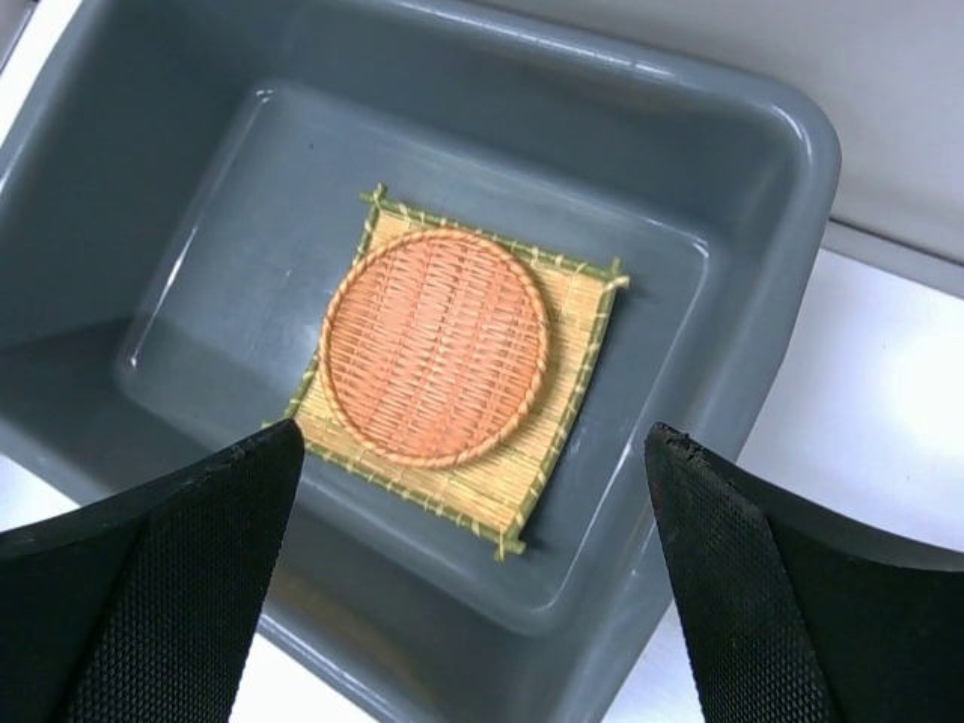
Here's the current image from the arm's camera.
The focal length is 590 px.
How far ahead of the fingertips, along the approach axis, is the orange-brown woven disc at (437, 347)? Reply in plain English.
Only counting the approach direction, the orange-brown woven disc at (437, 347) is forward of the fingertip plane by 20.2 cm.

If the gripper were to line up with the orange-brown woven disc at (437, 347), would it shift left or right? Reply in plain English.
Compared with the jaws, the orange-brown woven disc at (437, 347) is off to the left.

